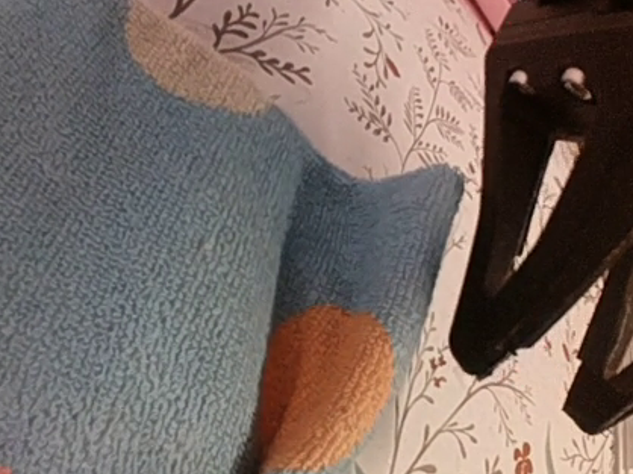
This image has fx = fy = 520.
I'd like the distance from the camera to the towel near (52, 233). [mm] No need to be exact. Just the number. 77
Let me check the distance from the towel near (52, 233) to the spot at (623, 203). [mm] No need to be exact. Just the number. 96
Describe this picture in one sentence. A blue towel with orange and cream spots lies on a white surface with a floral print, with black gripper fingers at the right.
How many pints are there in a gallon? There are eight pints in a gallon.
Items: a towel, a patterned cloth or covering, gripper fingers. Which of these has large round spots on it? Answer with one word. Towel
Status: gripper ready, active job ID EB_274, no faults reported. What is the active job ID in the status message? The active job ID is EB_274.
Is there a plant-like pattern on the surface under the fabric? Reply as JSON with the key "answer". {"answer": "yes"}
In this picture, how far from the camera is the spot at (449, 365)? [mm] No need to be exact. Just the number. 166
